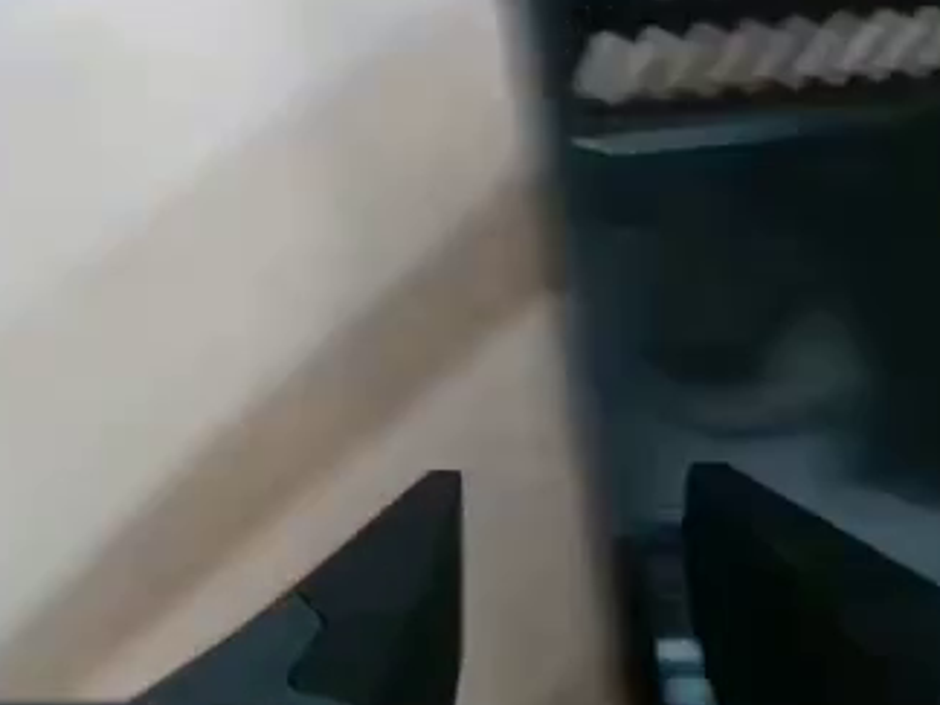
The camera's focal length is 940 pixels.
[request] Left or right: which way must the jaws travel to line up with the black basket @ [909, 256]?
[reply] right
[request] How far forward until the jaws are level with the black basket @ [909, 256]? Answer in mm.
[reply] 59
